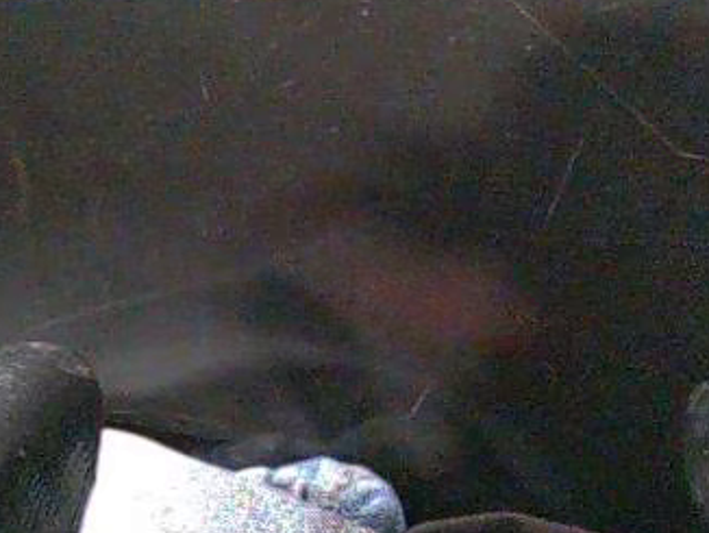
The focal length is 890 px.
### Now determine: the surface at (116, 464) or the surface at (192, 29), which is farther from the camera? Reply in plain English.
The surface at (116, 464), by depth.

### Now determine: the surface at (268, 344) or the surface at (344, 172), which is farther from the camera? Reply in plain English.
The surface at (268, 344), by depth.

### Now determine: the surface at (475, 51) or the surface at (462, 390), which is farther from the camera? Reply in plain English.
The surface at (462, 390), by depth.

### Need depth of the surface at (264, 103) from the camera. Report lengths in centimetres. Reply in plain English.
The surface at (264, 103) sits about 16.0 centimeters away.

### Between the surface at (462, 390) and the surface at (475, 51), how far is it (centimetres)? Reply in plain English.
Best guess: 8.1 centimeters.

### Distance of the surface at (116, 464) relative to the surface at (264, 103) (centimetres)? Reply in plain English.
~11.0 centimeters

